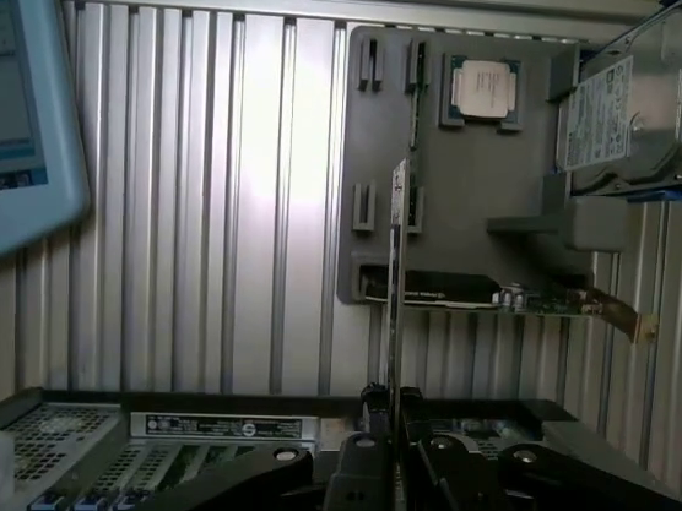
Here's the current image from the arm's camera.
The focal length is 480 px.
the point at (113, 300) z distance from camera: 14.9 inches
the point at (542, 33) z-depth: 15.1 inches
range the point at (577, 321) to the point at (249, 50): 13.6 inches
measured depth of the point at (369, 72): 14.2 inches
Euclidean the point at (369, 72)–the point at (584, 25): 7.2 inches
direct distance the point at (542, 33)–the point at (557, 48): 0.7 inches
